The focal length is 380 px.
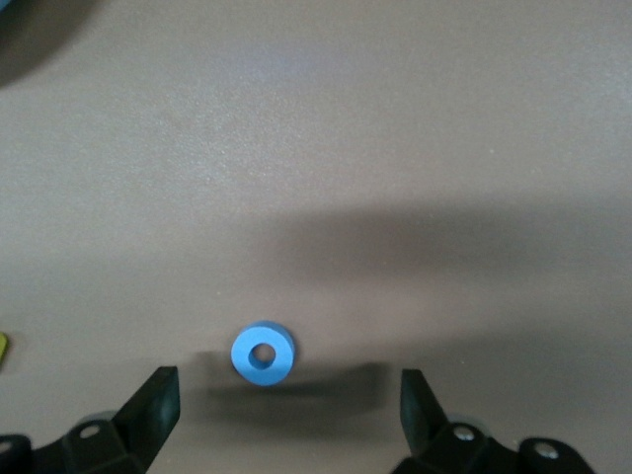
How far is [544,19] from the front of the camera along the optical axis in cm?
14.1

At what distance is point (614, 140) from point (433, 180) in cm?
6.9

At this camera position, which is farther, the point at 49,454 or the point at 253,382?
the point at 253,382

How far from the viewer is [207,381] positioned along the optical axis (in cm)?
16.5

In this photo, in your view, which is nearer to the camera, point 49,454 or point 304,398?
point 49,454

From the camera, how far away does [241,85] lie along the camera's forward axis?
15.0 centimetres

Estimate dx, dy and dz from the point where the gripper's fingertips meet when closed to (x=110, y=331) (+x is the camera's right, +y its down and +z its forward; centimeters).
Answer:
(-8.0, -1.9, 0.2)

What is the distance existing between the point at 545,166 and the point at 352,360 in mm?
109

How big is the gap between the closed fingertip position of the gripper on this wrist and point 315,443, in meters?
0.031

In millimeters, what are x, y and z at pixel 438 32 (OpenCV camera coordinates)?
(46, -78, 143)

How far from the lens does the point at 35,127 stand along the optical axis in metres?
0.158

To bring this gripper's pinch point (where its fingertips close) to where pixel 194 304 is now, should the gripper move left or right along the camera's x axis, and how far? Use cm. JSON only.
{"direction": "left", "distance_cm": 4.2}

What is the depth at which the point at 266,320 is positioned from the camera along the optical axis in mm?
160

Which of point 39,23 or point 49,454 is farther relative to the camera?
point 39,23

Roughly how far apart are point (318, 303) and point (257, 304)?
0.084ft

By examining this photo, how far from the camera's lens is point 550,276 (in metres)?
0.151

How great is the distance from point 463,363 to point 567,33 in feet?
0.437

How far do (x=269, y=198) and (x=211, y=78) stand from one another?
0.053 m

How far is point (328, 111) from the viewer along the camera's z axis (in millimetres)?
149

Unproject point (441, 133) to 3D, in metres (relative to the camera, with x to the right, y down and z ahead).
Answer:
(0.048, -0.041, 0.147)

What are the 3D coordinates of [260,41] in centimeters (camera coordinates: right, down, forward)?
(-2.3, -7.7, 14.8)

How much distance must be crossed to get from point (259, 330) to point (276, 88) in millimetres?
96

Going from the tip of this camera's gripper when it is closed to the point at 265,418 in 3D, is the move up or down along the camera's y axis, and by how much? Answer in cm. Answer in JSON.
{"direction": "down", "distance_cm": 1.8}

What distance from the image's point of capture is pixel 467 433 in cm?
10.3

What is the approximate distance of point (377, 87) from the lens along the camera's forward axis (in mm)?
147
